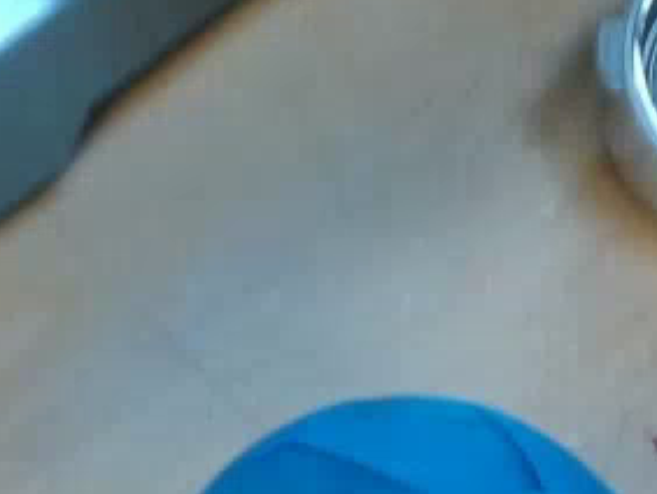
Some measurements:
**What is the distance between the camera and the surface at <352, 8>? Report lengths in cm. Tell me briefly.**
I'd say 30.2 centimeters.

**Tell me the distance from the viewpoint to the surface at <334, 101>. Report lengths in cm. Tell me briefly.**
It's roughly 29.5 centimeters from the lens.

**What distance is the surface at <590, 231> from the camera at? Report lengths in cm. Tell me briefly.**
The surface at <590, 231> sits about 28.9 centimeters away.

